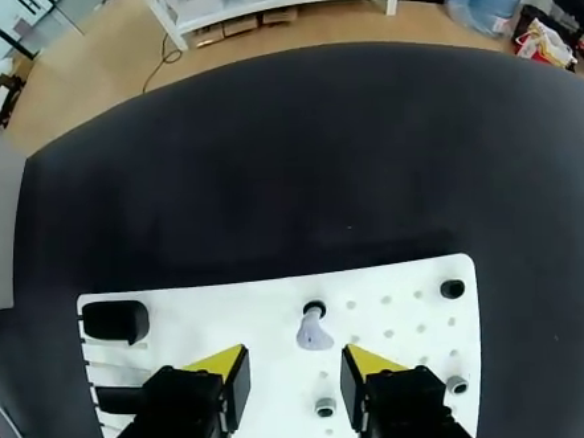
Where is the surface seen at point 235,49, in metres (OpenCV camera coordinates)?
(-0.296, -0.876, 1.228)

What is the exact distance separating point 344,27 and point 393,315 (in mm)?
1458

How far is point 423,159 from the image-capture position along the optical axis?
0.553 ft

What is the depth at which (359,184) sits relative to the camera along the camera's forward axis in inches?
6.75

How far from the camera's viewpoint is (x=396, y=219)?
0.163 meters

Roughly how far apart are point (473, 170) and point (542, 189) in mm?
67

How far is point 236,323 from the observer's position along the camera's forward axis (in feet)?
0.513

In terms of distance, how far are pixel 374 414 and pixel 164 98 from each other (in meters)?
0.269

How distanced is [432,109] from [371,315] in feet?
0.497

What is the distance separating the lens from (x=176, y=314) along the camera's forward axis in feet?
0.537

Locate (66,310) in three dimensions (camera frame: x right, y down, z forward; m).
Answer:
(-0.215, 0.078, 0.191)

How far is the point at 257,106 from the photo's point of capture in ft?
0.652

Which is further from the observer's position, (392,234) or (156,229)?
(156,229)

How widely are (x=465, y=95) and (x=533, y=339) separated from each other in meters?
0.190

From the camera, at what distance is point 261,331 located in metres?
0.153

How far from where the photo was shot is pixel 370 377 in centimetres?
7.8

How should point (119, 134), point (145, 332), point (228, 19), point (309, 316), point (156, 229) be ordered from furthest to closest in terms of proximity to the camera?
point (228, 19), point (119, 134), point (156, 229), point (145, 332), point (309, 316)

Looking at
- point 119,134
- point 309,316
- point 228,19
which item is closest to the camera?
point 309,316

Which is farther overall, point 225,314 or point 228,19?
point 228,19

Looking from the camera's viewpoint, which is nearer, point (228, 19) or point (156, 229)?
point (156, 229)

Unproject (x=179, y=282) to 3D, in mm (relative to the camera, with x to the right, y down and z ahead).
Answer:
(-77, 42, 176)

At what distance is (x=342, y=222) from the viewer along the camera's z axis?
0.168 meters

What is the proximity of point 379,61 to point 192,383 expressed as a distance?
0.782ft
